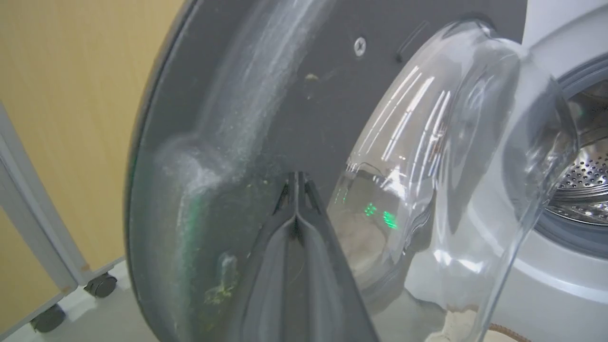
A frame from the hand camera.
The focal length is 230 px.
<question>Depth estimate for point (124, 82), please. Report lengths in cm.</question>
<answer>approximately 53.4 centimetres</answer>
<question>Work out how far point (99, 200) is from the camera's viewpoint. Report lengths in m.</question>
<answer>approximately 0.586 metres</answer>
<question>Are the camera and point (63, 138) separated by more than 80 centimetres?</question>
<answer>no</answer>
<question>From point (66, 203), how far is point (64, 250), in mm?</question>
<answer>approximately 129 millimetres</answer>
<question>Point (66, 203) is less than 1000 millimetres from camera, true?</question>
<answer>yes</answer>
